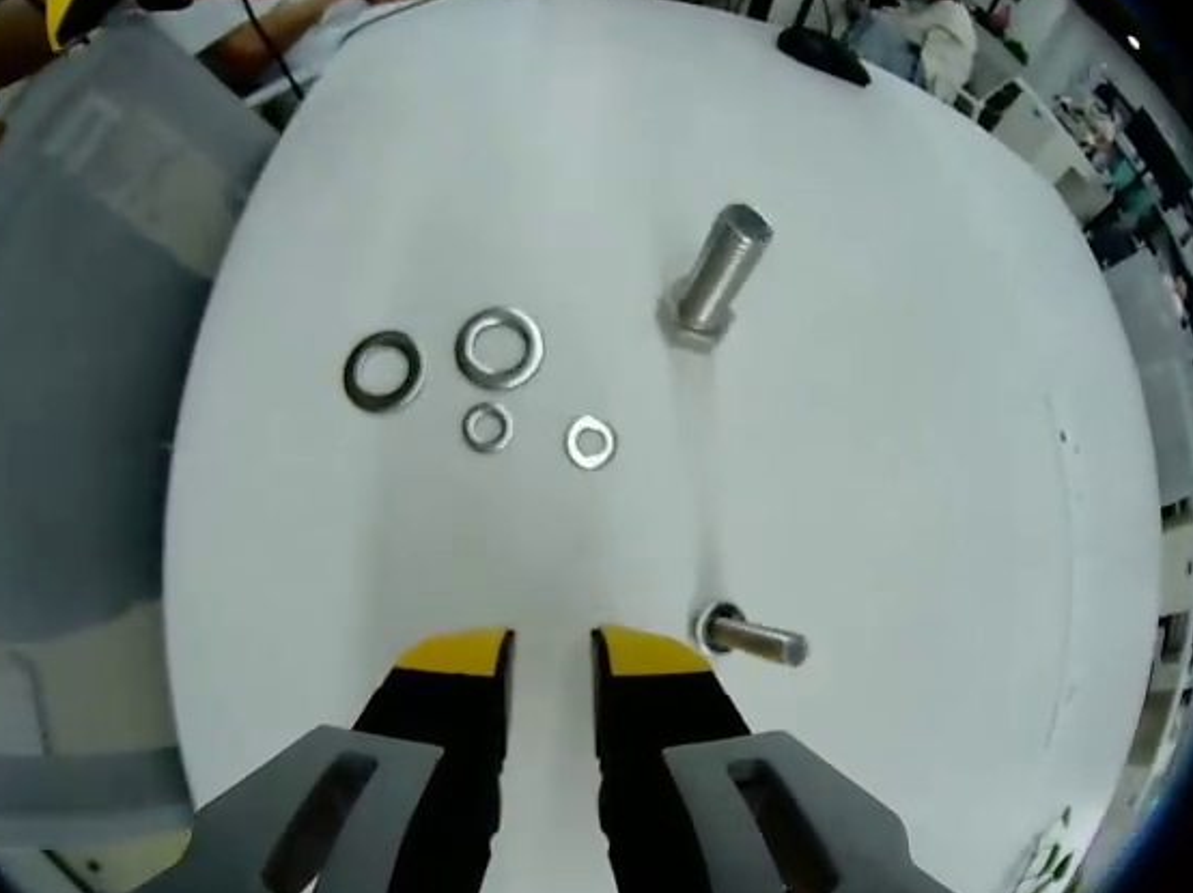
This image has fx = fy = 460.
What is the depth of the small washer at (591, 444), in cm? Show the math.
Physical size ≈ 2.0 cm
Endpoints: (591, 416), (591, 470)
Size in pixels = 470 - 416 = 54 px
Depth = focal length × physical size / size in pixels = 460 × 2.0 / 54 = 17.0 cm
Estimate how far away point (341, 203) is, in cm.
20.7
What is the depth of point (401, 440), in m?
0.17
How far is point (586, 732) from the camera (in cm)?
13.8
